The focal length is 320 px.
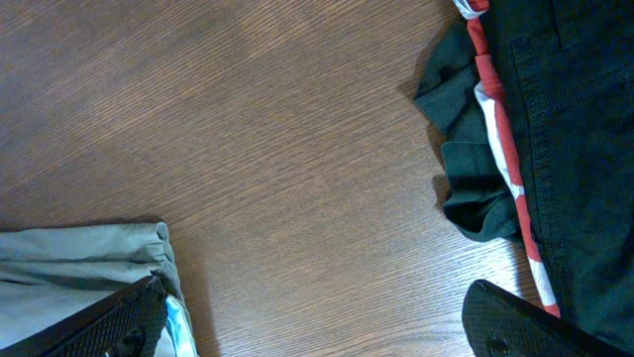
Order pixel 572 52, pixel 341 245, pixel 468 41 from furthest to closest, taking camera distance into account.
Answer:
pixel 341 245
pixel 468 41
pixel 572 52

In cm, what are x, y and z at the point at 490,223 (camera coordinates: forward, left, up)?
(23.5, -13.0, -3.4)

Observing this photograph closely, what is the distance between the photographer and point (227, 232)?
280mm

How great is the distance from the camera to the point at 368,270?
0.270 meters

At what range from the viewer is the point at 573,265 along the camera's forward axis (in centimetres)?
21.1

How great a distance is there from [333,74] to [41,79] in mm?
255

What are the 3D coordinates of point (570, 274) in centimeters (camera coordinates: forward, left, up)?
(21.4, -17.2, -6.5)

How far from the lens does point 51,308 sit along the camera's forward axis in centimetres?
30.9

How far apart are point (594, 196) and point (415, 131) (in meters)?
0.120

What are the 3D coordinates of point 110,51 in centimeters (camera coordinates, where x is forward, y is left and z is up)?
(26.7, 17.1, 10.6)

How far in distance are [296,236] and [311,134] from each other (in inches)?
3.41

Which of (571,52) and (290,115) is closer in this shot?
(571,52)

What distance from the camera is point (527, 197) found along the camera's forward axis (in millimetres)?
216

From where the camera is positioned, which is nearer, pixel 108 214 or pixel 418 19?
pixel 418 19

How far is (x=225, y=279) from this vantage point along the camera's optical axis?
0.940ft

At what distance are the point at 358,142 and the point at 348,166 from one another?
0.81 inches

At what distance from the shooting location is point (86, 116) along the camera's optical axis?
0.914ft

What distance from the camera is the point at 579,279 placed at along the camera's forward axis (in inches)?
8.34

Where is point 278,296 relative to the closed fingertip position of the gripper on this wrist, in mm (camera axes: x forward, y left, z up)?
(188, 31, -70)

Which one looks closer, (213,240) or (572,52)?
(572,52)

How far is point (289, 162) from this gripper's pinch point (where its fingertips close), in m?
0.177

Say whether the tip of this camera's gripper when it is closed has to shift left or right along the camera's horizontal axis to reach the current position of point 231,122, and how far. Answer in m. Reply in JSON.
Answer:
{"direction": "left", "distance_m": 0.068}

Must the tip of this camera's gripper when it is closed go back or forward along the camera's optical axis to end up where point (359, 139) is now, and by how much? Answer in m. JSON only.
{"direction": "forward", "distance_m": 0.160}

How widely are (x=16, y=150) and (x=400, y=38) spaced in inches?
13.82

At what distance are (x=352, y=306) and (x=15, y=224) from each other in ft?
1.072

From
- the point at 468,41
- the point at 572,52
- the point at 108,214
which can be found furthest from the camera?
the point at 108,214

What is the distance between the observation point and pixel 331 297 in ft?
0.911
